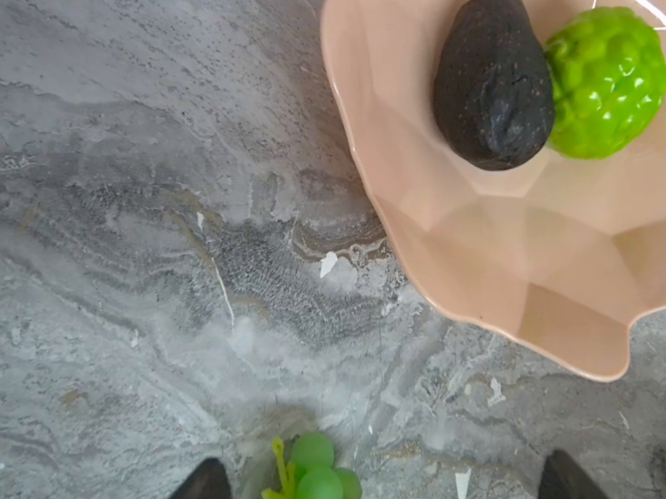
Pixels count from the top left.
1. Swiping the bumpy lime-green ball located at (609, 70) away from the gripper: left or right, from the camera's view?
right
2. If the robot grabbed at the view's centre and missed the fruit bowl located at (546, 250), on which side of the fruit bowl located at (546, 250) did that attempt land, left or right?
left
